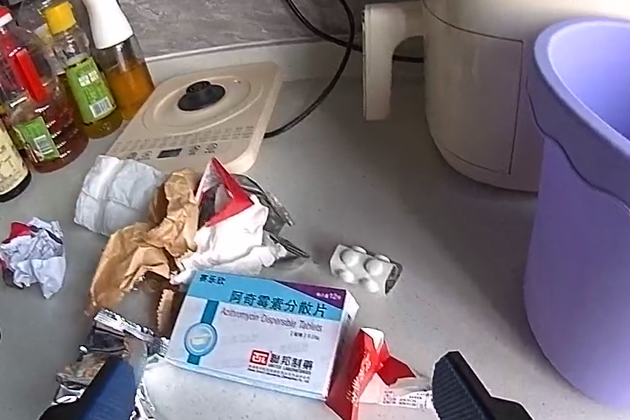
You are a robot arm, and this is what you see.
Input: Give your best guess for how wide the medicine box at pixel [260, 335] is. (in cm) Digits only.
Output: 6.6
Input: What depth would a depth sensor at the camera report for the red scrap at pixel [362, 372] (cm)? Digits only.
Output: 22.7
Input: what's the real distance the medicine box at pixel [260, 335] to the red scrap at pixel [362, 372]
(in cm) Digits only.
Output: 6.4
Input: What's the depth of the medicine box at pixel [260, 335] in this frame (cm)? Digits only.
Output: 25.7
